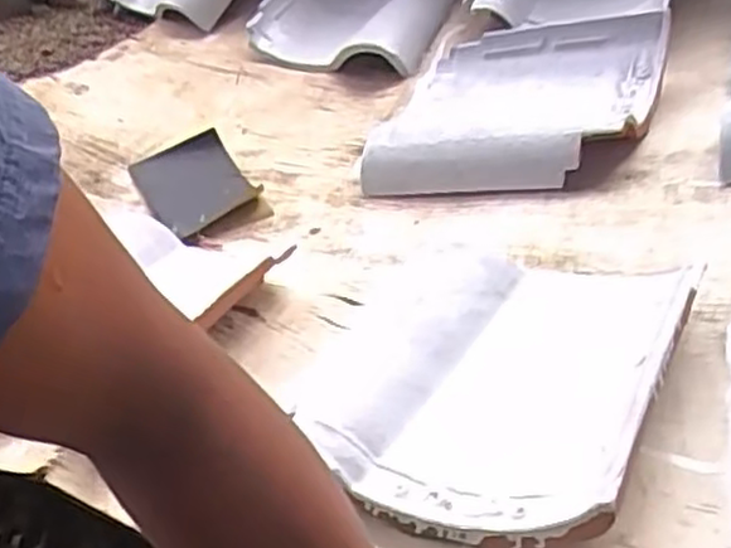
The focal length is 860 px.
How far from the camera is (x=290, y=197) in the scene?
3.760ft

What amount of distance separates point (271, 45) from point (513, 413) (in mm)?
974

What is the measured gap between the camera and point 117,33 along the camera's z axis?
166.5 centimetres

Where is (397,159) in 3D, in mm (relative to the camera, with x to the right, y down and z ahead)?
(40, -147, 1120)

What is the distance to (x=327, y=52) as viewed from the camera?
1.454m

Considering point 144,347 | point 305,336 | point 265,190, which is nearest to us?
point 144,347

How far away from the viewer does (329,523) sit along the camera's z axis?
35.3 centimetres

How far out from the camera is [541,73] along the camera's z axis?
1.215m

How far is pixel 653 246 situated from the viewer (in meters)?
0.882

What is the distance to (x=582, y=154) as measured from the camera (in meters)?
0.996

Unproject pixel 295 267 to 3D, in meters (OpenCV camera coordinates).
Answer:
(-0.084, -0.007, 1.020)

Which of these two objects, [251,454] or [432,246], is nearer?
[251,454]

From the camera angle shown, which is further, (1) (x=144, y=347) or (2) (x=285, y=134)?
(2) (x=285, y=134)

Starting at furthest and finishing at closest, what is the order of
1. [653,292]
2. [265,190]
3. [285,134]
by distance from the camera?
[285,134] → [265,190] → [653,292]

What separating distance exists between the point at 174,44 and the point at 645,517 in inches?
48.15

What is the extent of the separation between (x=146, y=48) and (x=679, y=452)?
1197 mm

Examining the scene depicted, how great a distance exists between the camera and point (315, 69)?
141.2 cm

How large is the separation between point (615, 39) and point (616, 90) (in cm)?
8.0

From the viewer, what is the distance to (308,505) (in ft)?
1.139

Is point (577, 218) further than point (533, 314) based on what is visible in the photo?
Yes

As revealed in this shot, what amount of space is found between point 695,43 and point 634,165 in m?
0.304

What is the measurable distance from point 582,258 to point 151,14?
3.565 feet

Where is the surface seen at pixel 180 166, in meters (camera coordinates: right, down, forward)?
(-0.256, -0.149, 1.180)
